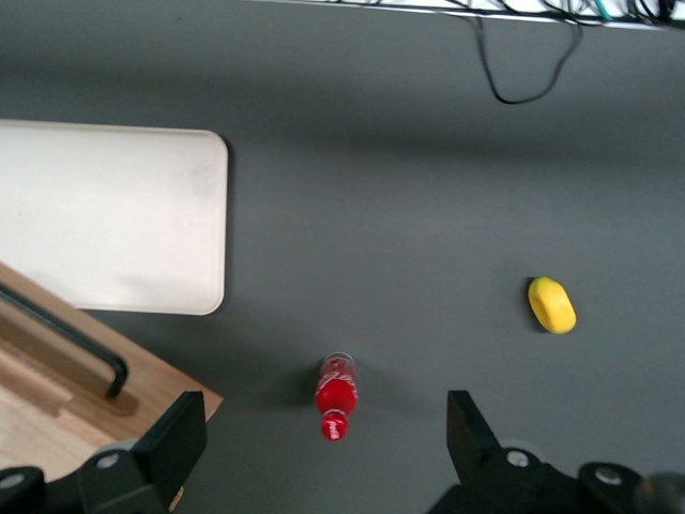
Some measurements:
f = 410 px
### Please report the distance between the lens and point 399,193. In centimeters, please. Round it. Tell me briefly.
Point 399,193 is at a depth of 61 cm.

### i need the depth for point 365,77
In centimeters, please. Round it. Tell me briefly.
The camera sees point 365,77 at a depth of 59 cm.

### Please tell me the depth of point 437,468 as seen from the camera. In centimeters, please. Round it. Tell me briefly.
The distance between the lens and point 437,468 is 64 cm.

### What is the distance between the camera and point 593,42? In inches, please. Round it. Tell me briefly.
In camera coordinates, point 593,42 has a depth of 23 in.

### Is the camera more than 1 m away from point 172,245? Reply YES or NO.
NO.

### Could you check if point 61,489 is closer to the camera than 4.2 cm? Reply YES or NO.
NO.

